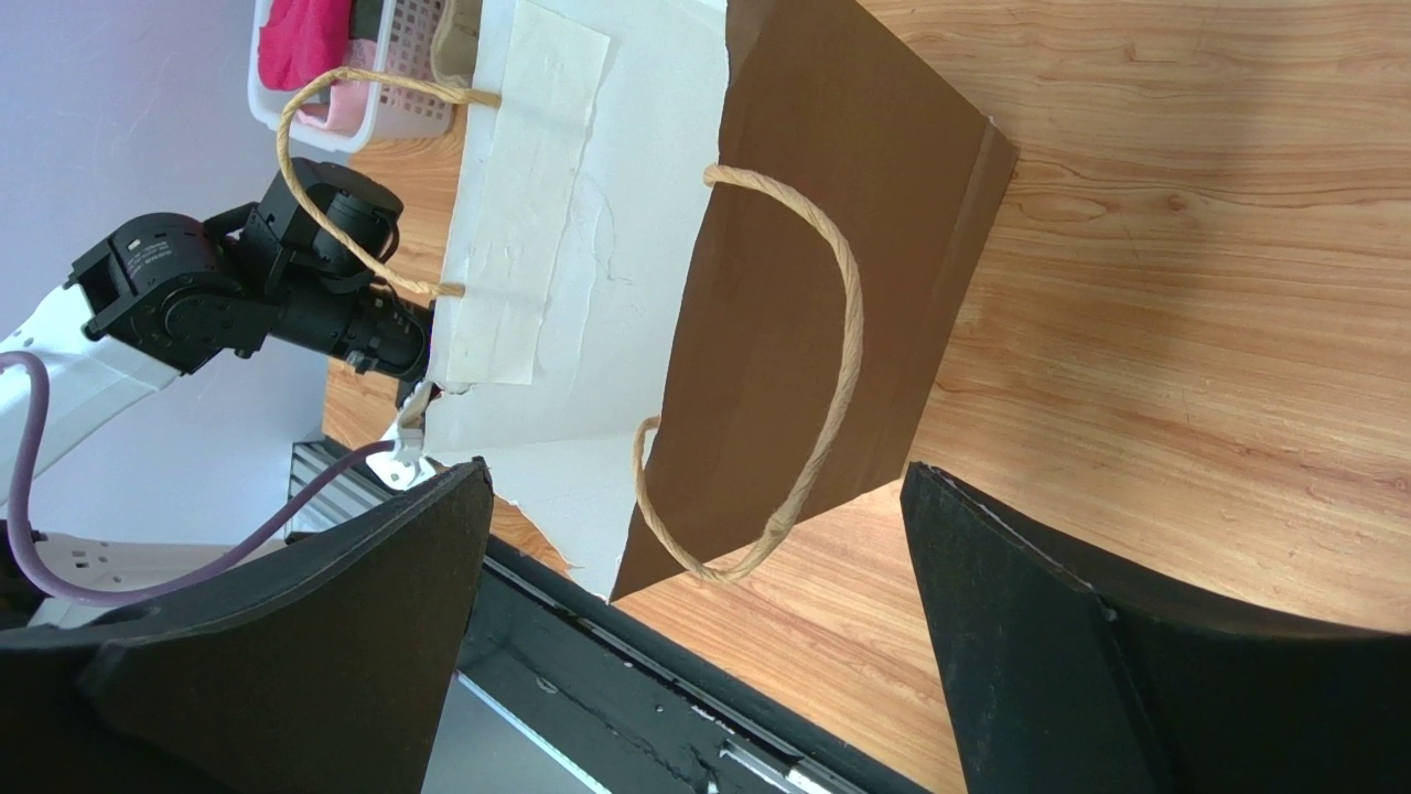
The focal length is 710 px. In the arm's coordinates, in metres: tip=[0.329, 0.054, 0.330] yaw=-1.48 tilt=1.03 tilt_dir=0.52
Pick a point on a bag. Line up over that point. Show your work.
Bag: pixel (600, 293)
Going straight down, the gripper lands at: (1013, 426)
Error right in the picture ≈ -0.143 m
Error up in the picture ≈ 0.067 m
Picture right, in the arm's axes = (cos(yaw), sin(yaw)) = (cos(-1.48), sin(-1.48)) = (0.091, -0.996)
Picture up, in the arm's axes = (-sin(yaw), cos(yaw)) = (0.996, 0.091)
Move = error right × picture right + error up × picture up = -0.143 × (0.091, -0.996) + 0.067 × (0.996, 0.091) = (0.054, 0.149) m
Target = tip + move = (0.329, 0.054) + (0.054, 0.149) = (0.383, 0.203) m
Length of the move = √(0.054² + 0.149²) = 0.158 m
Lined up before the move (within 0.02 m)? 0.158 ≥ 0.02, so no
